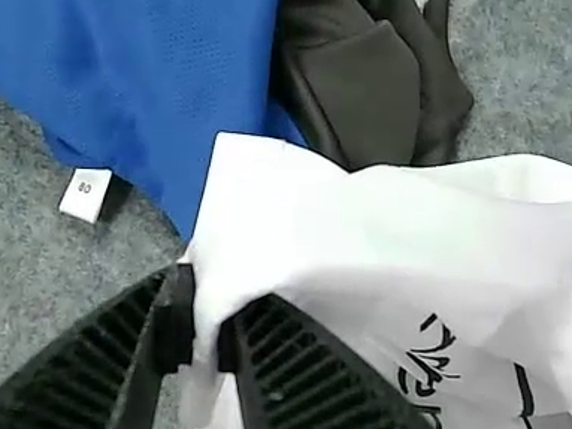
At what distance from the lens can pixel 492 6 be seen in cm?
23.3

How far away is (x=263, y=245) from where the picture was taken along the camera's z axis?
13.3 centimetres

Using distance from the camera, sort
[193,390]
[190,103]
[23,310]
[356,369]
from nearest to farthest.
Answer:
[356,369] < [193,390] < [190,103] < [23,310]

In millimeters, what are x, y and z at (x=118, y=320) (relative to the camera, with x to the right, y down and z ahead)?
(-28, 18, 114)

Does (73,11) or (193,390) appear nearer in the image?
(193,390)

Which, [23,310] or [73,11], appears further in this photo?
[23,310]

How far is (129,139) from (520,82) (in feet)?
0.42

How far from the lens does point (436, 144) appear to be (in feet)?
0.70

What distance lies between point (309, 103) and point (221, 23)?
0.112 ft

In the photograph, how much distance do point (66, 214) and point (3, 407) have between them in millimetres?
140

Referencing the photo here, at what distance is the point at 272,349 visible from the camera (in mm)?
111

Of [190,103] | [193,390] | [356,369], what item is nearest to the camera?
[356,369]

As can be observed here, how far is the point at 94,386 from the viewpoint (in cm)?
9.7

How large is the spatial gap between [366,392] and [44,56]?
0.435 feet

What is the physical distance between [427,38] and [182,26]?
0.08 metres

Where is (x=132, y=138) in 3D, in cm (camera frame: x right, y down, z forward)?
(-4.3, -2.1, 18.5)

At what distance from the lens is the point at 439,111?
0.706 ft

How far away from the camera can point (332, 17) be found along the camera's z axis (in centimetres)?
19.3

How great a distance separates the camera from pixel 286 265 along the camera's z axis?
0.428 feet

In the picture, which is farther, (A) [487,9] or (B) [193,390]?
(A) [487,9]

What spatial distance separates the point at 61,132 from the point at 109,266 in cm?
5.2

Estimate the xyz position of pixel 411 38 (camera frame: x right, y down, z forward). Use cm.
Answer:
(3.8, -5.4, 20.9)

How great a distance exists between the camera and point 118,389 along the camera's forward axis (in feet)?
0.32
